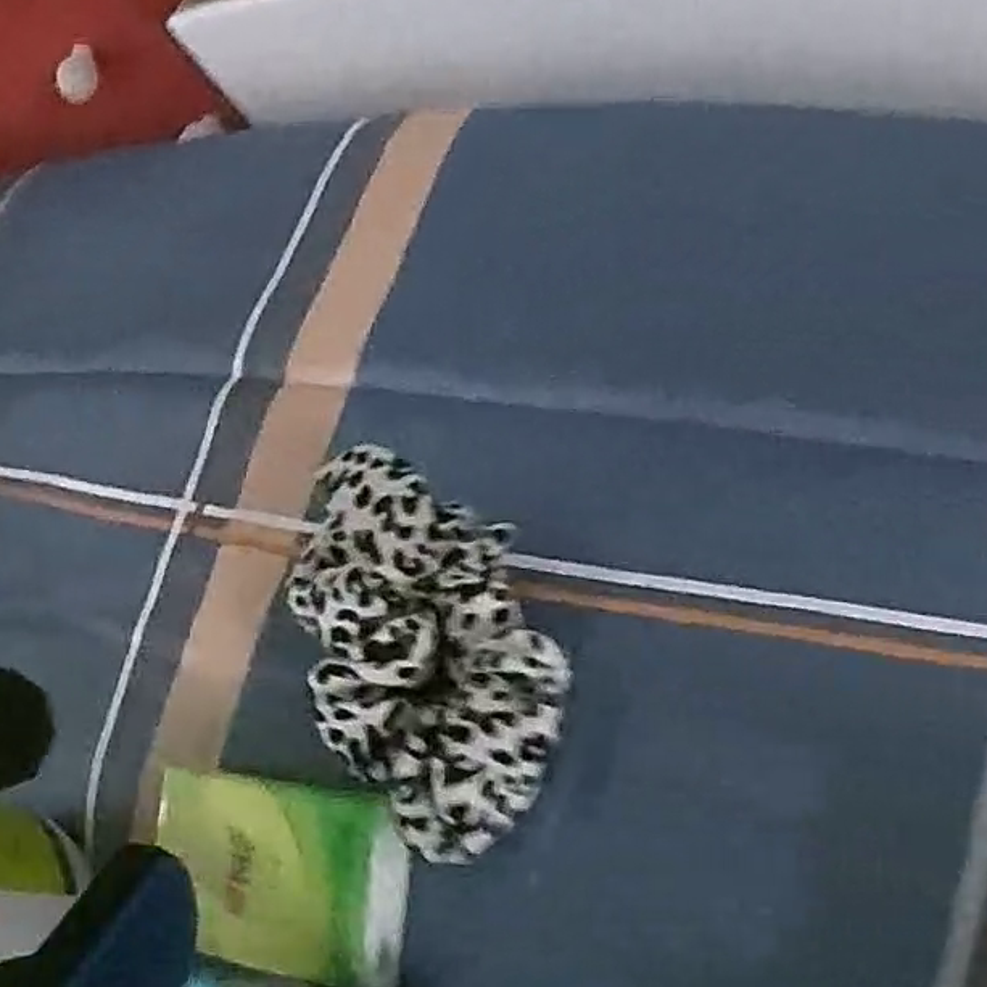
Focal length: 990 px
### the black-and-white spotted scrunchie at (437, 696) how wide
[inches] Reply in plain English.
Best guess: 2 inches.

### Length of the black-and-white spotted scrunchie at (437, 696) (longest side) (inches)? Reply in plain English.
Somewhere around 4 inches.

